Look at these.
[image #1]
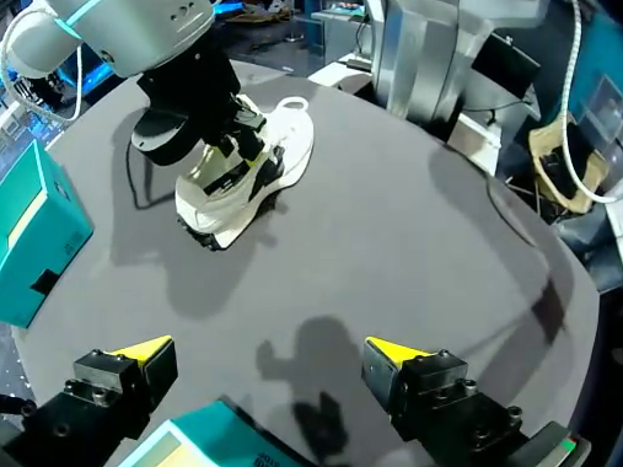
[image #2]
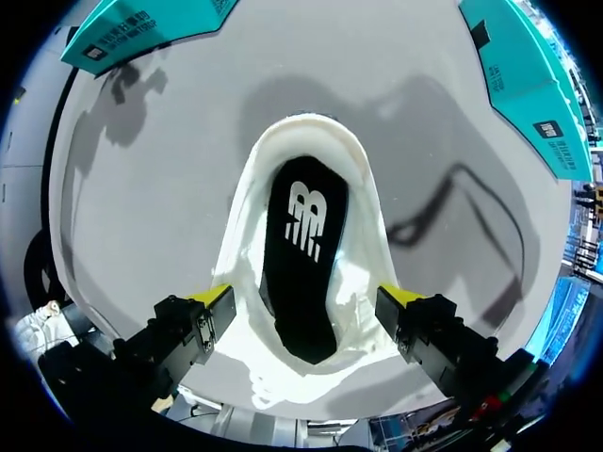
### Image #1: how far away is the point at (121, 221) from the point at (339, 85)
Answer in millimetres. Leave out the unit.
939

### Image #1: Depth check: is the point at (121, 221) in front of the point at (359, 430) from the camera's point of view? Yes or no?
No.

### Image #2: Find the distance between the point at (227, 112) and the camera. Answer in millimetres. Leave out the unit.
177

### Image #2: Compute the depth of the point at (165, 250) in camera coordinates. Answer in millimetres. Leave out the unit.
199

